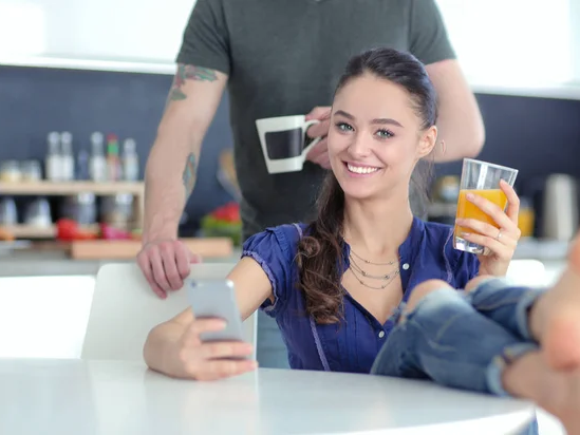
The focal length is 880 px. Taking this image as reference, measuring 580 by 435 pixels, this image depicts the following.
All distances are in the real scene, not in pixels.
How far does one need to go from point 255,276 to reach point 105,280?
0.29 meters

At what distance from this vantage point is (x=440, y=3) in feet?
12.2

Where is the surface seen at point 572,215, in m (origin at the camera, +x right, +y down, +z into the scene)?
(1.61, -0.01, 5.04)

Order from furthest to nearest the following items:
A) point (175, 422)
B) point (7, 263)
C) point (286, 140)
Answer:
point (7, 263) > point (286, 140) > point (175, 422)

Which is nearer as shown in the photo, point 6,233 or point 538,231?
point 6,233

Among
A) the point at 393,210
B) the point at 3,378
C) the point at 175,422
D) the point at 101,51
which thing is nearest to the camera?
the point at 175,422

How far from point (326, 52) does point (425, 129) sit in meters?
0.42

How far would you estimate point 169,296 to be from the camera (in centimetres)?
155

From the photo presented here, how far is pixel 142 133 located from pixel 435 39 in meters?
3.16

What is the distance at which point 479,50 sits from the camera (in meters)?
3.80

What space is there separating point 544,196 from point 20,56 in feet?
10.3

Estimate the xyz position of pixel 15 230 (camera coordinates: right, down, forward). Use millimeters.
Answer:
(-1360, 65, 4361)

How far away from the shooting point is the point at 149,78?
491cm

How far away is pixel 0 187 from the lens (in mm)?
4322

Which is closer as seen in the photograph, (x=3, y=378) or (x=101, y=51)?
(x=3, y=378)

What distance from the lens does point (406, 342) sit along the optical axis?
96 centimetres

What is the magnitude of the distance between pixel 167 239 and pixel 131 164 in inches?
117

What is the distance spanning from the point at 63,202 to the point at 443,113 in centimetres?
319

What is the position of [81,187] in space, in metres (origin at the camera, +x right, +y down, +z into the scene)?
(-1.05, -0.15, 4.46)

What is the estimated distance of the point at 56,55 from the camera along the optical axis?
3.25 metres

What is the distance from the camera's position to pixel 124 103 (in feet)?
15.9

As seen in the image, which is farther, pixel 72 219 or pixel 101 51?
pixel 72 219

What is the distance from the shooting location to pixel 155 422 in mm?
812
